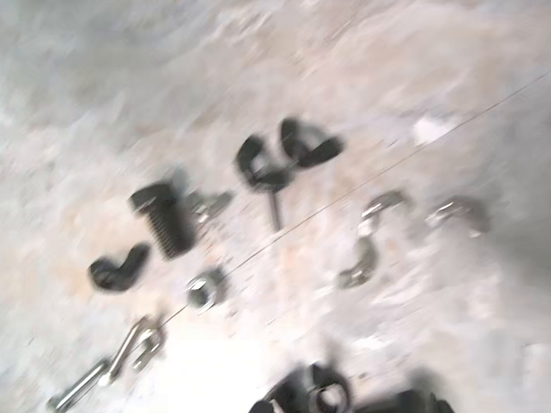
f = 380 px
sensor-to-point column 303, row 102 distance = 231 millimetres.
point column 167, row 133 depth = 261 millimetres.
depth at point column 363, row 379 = 197 millimetres.
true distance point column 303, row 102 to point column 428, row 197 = 91 millimetres.
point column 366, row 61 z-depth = 221 millimetres.
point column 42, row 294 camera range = 275 millimetres.
